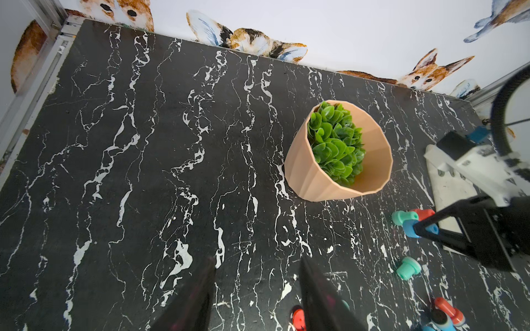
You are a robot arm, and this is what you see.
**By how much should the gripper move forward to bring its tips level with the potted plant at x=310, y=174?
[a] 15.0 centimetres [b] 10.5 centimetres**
[a] 15.0 centimetres

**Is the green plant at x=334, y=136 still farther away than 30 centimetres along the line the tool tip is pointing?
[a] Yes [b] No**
[b] No

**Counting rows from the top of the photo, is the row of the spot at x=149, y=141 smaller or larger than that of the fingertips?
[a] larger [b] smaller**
[b] smaller

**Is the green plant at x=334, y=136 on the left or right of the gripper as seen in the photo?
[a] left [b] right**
[b] right

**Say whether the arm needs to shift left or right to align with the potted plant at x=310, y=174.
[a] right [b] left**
[a] right

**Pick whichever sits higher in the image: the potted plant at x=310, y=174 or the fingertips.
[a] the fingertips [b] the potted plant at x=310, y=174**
[b] the potted plant at x=310, y=174

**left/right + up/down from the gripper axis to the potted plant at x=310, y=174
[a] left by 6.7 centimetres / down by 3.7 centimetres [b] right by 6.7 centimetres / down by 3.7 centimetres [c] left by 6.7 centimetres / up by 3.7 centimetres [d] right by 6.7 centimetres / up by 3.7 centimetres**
[b] right by 6.7 centimetres / down by 3.7 centimetres

